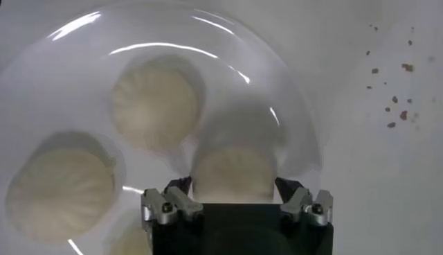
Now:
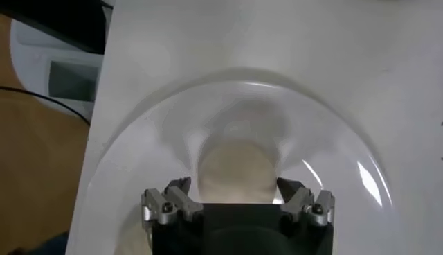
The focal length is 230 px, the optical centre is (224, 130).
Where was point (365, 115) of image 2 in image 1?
[297, 45]
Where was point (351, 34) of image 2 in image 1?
out of view
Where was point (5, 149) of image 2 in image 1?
out of view
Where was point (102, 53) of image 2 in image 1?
hidden
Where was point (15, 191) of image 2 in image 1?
out of view
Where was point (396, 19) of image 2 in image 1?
out of view
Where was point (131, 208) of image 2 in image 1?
[40, 144]
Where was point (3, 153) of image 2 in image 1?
out of view
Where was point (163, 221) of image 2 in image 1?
on the gripper
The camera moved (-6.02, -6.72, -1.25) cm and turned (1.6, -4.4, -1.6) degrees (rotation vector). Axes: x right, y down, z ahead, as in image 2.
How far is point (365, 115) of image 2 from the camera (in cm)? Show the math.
In image 1: (297, 45)
Lens distortion: small
With the camera's turn undone = (297, 45) rotated by (-1.6, 4.4, 1.6) degrees = (318, 52)
Parallax in y = 52 - 115 = -63 px
Pixels from centre = 52 - 130 = -78 px
Depth = (focal length * move down - pixels from centre * move ahead) / parallax = (230 * (-6.72) - (-78) * (-1.25)) / (-63) = (-1545.6 - 97.5) / (-63) = -1643.1 / (-63) = 26.1 cm
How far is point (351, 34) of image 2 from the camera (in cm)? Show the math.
In image 1: out of view, so can't triangulate
Depth by eye ~ 26.9 cm
